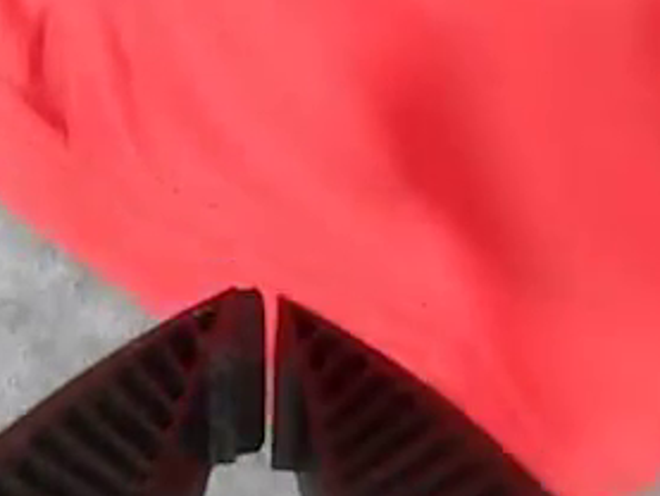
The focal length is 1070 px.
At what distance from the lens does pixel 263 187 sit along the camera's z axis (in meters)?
0.15

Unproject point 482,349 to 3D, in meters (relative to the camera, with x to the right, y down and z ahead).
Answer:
(0.023, 0.015, 0.164)

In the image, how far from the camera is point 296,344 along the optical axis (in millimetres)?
126

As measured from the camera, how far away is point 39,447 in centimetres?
10.5

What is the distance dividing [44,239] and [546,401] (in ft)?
0.27

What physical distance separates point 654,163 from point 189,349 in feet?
0.25

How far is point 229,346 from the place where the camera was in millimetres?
125

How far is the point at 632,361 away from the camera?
170mm

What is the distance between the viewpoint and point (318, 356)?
0.12m

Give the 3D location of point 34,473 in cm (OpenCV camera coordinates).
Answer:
(-2.7, 2.0, 10.1)

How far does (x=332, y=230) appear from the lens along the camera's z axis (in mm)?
155

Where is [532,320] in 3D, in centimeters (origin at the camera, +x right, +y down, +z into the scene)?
(3.1, 1.1, 16.4)

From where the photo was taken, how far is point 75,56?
0.494 feet

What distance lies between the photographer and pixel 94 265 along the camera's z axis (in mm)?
171
